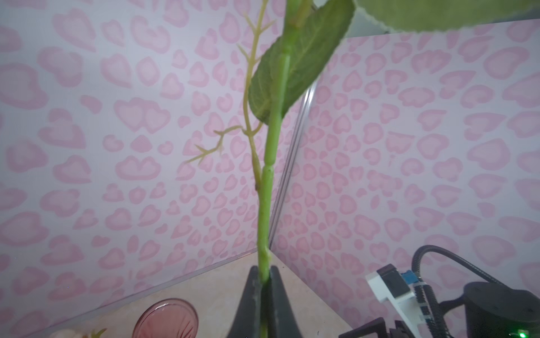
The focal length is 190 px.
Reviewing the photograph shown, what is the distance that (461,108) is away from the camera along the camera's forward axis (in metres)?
0.527

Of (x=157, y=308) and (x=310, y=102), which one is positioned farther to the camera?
(x=310, y=102)

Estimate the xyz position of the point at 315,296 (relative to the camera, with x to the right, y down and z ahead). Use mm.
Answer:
(207, 467, 738)

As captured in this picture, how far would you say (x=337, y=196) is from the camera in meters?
0.763

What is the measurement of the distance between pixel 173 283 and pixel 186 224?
19.4 cm

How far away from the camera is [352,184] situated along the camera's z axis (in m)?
0.723

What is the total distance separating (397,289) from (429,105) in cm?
55.8

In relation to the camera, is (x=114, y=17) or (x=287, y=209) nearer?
(x=114, y=17)

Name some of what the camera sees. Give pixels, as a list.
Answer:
- pink glass vase (165, 320)

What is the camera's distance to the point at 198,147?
0.594 meters

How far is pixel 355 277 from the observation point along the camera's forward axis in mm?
711

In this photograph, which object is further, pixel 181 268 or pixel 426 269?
pixel 181 268

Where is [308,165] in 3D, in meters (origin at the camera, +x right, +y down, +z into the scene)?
(0.204, -0.015, 0.856)

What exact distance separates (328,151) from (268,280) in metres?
0.767

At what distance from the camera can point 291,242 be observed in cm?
91.5

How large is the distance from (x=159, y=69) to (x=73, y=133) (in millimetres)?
224

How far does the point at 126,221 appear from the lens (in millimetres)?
515

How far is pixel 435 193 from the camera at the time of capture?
562 mm
